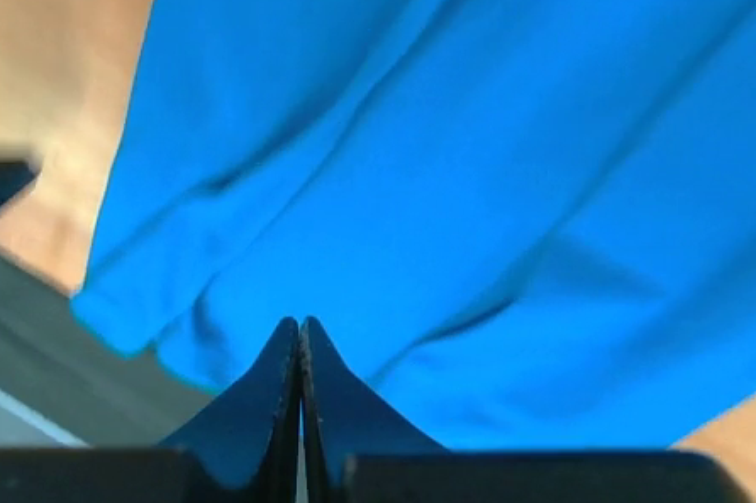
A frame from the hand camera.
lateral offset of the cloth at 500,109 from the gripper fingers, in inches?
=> Something like 2.5 inches to the right.
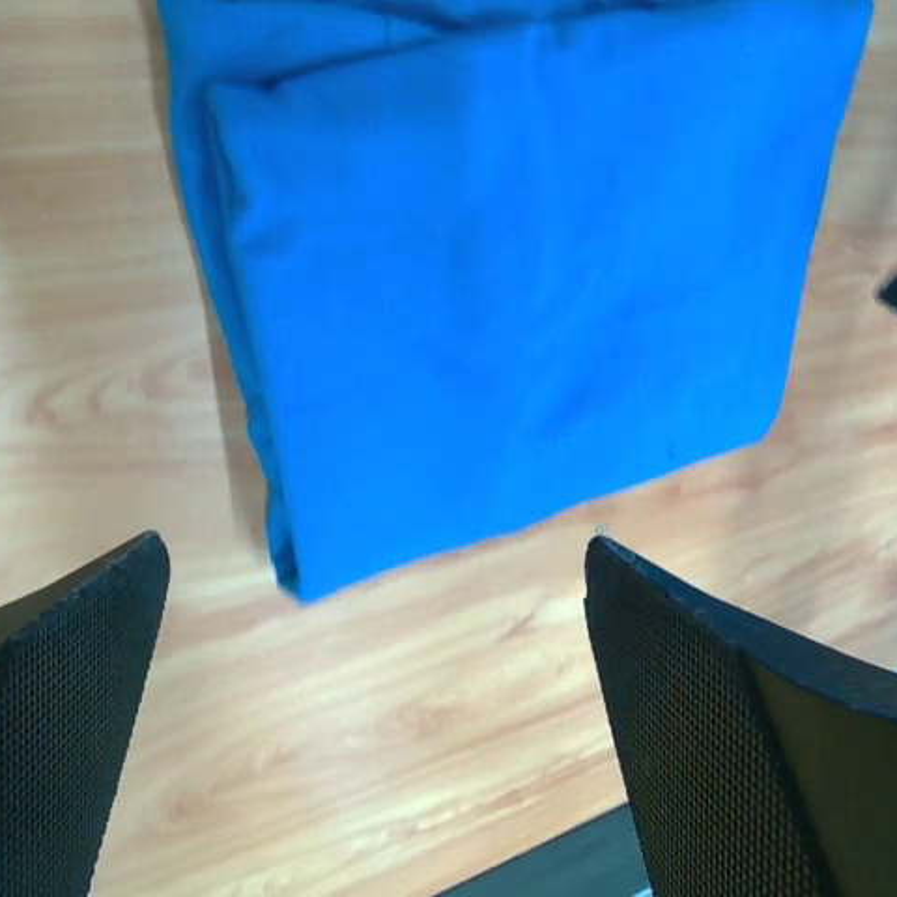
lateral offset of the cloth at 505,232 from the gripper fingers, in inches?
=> Something like 1.7 inches to the right.
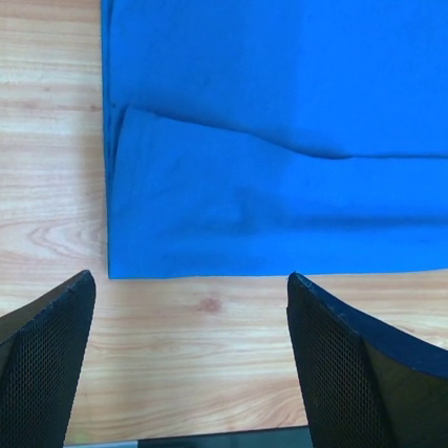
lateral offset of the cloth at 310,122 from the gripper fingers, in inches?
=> Something like 3.1 inches to the right.
